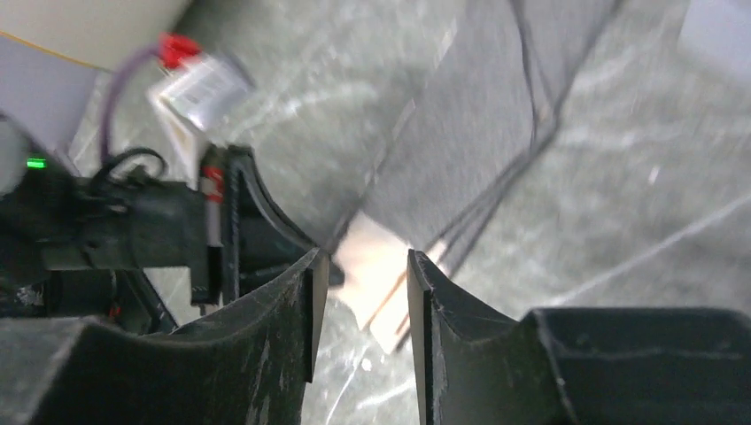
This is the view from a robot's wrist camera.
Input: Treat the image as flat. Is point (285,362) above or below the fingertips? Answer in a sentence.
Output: Point (285,362) appears below the fingertips in the image.
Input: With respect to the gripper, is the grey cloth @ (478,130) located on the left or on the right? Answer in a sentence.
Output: Aligning the TCP with the grey cloth requires a shift to the right.
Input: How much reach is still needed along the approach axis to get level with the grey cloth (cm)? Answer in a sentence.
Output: The grey cloth lies ahead of the gripper tips, along the gripper axis, by 13.3 centimeters.
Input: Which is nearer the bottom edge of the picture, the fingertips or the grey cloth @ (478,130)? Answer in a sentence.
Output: The fingertips are nearer the bottom of the picture than the grey cloth @ (478,130).
